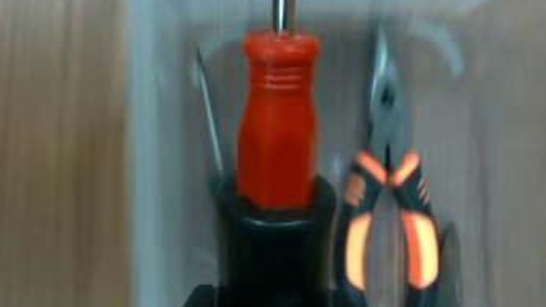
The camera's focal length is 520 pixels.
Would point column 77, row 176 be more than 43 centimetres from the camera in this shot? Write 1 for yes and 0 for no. 0
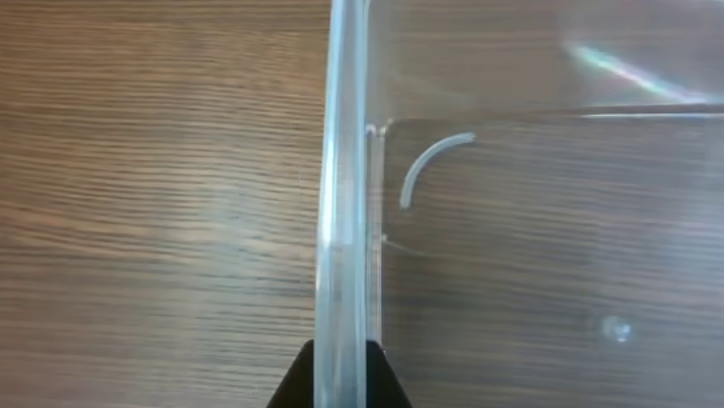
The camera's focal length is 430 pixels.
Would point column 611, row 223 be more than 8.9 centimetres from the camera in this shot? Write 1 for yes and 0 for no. 1
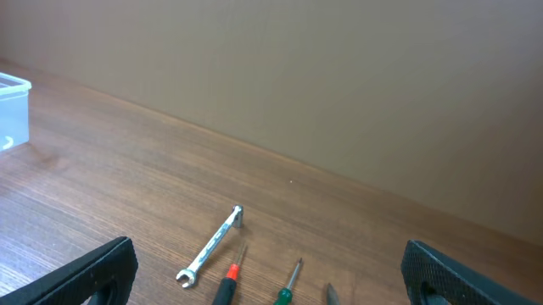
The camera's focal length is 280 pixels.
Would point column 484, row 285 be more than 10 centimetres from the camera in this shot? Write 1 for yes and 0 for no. 0
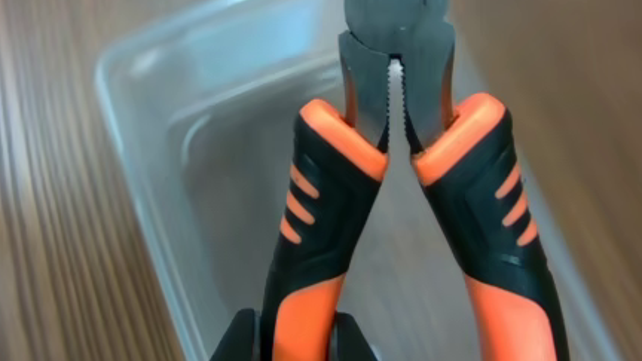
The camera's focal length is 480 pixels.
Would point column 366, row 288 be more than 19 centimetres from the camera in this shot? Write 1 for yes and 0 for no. 1
